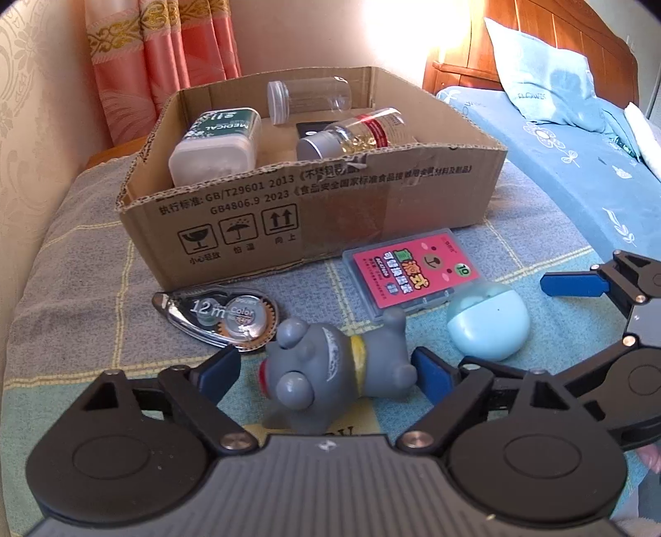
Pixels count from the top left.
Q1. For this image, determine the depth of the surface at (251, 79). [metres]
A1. It's roughly 0.301 metres from the lens.

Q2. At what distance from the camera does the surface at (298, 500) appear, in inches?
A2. Close to 1.7 inches.

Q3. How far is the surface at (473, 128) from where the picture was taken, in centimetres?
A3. Maybe 20.3 centimetres.

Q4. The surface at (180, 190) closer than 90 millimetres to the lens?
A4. nope

